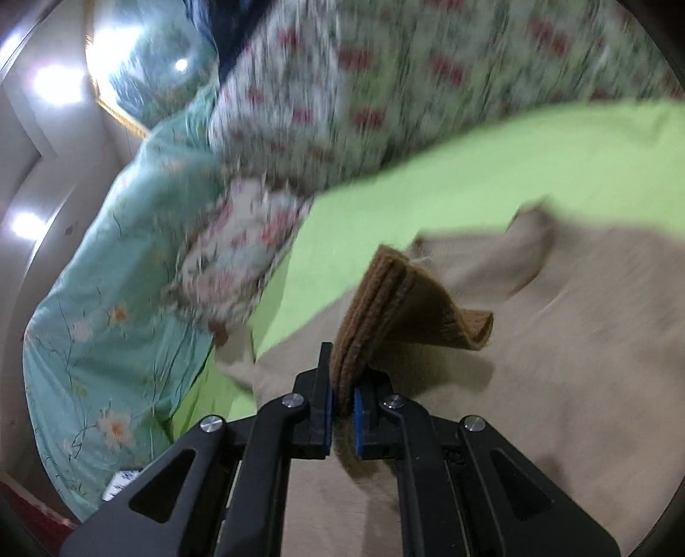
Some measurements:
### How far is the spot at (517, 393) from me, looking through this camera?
13.6 cm

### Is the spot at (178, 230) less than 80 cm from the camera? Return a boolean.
True

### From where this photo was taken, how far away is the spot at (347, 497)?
17.7 cm

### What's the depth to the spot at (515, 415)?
12.7 cm

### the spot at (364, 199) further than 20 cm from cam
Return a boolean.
True

